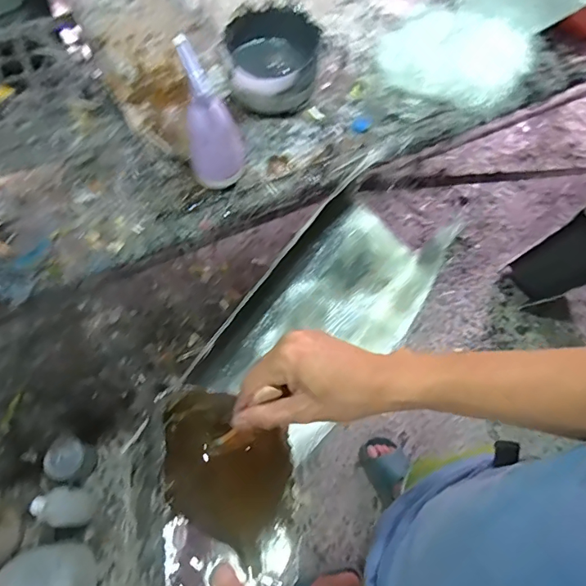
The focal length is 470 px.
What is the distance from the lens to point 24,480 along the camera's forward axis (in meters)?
1.332

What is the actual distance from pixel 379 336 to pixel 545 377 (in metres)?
0.240

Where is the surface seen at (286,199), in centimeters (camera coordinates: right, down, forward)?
(-1.1, -16.4, 82.5)

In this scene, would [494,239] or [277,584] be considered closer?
[277,584]

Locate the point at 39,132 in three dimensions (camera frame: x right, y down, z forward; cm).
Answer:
(-45.9, -29.2, 85.5)

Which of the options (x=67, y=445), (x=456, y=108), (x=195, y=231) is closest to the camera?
(x=195, y=231)

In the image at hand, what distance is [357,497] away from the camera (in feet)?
4.217

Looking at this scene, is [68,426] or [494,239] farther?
[494,239]

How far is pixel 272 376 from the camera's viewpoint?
359mm

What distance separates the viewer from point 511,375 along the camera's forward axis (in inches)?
13.77

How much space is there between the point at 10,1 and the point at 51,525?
1.501 meters

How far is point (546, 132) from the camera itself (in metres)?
1.774

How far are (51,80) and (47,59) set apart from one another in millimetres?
48

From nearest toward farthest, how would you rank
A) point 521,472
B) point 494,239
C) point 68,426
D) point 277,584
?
1. point 277,584
2. point 521,472
3. point 68,426
4. point 494,239

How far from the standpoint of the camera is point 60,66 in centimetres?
89.8

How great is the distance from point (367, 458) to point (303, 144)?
878 mm

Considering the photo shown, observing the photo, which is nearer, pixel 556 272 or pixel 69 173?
pixel 69 173

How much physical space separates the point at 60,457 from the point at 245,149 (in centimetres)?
90.5

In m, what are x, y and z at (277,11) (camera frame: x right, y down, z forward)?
(-0.027, -0.501, 0.838)

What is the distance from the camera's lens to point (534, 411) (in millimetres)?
346

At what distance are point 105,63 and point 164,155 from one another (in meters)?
0.250

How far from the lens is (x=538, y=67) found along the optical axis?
0.888m

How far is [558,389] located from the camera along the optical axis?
0.342m
